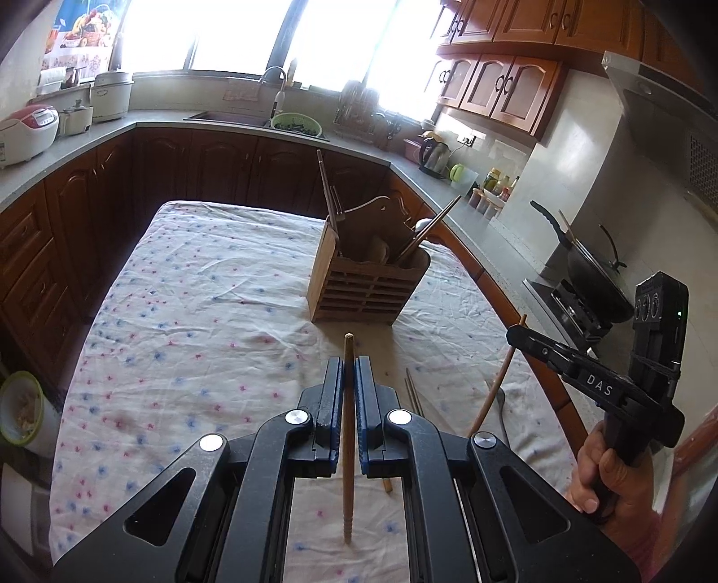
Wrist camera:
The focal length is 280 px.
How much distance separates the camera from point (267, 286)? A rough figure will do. Roughly 43 cm.
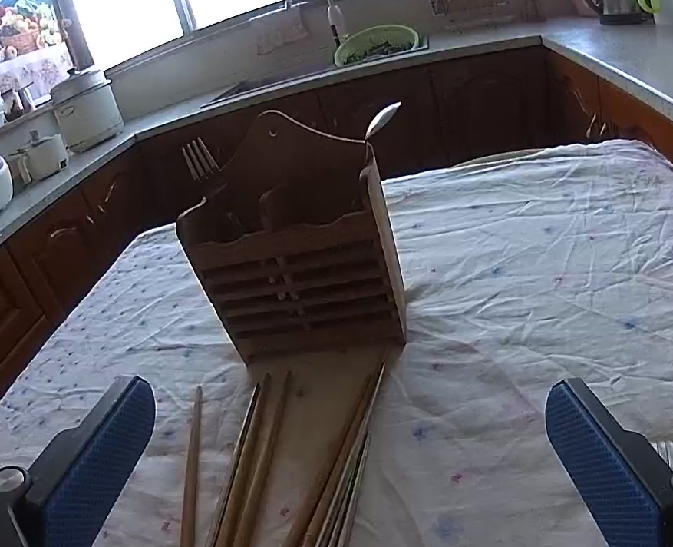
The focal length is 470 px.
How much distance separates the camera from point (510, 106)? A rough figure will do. Roughly 130 cm.
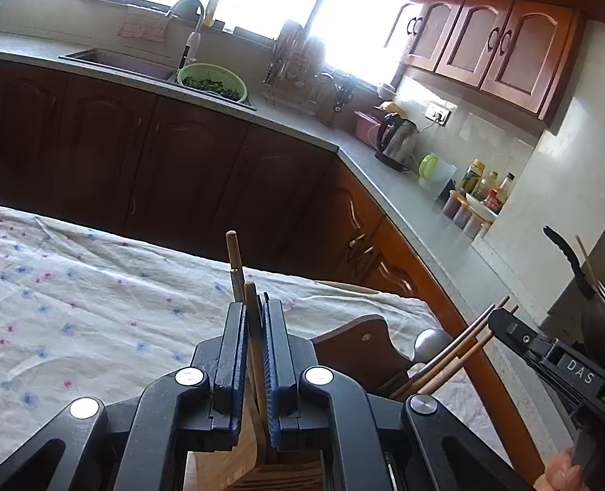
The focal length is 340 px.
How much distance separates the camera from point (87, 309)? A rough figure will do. Roughly 31 cm.
